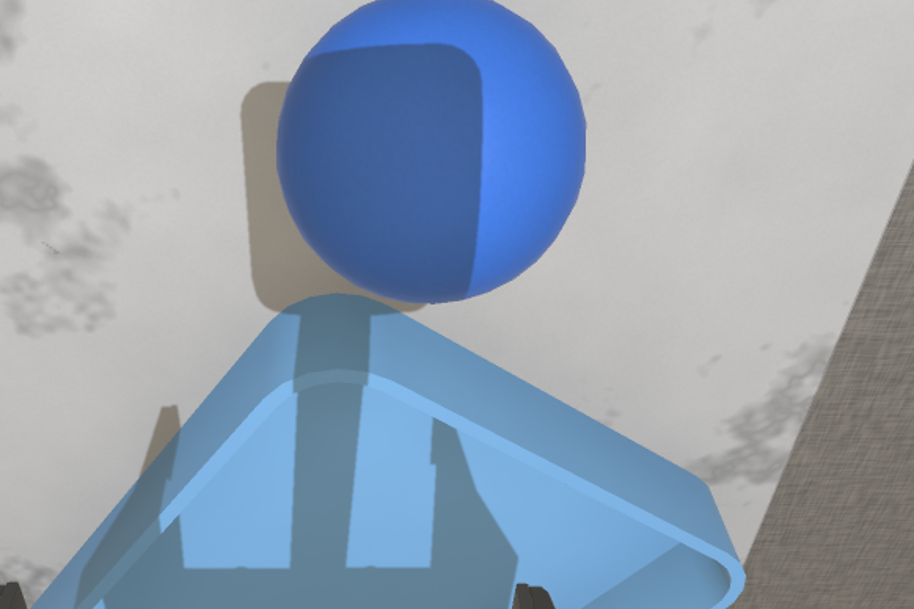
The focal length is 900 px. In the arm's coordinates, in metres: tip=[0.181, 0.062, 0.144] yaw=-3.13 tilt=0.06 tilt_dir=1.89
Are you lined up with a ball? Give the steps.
Ball: at (431, 146)
Where the gripper would land: (294, 176)
Error right in the picture: about 0.024 m
Error up in the picture: about 0.037 m
Picture right, in the arm's axes = (cos(yaw), sin(yaw)) = (cos(-3.13), sin(-3.13)) = (-1.000, -0.012)
Picture up, in the arm's axes = (-sin(yaw), cos(yaw)) = (0.012, -1.000)
Move = error right * picture right + error up * picture up = 0.024 * (-1.000, -0.012) + 0.037 * (0.012, -1.000) = (-0.024, -0.037) m
Goal = tip + move = (0.181, 0.062) + (-0.024, -0.037) = (0.157, 0.025) m
Length of the move = sqrt((-0.024)^2 + (-0.037)^2) = 0.044 m
Lined up (within 0.02 m)? 0.044 >= 0.02, so no
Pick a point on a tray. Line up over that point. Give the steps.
Tray: at (361, 554)
Where the gripper would land: (294, 176)
Error right in the picture: about 0.016 m
Error up in the picture: about -0.137 m
Picture right, in the arm's axes = (cos(yaw), sin(yaw)) = (cos(-3.13), sin(-3.13)) = (-1.000, -0.012)
Picture up, in the arm's axes = (-sin(yaw), cos(yaw)) = (0.012, -1.000)
Move = error right * picture right + error up * picture up = 0.016 * (-1.000, -0.012) + (-0.137) * (0.012, -1.000) = (-0.018, 0.137) m
Goal = tip + move = (0.181, 0.062) + (-0.018, 0.137) = (0.163, 0.199) m
Length of the move = sqrt((-0.018)^2 + 0.137^2) = 0.138 m
Already lined up (within 0.02 m)? 0.138 >= 0.02, so no
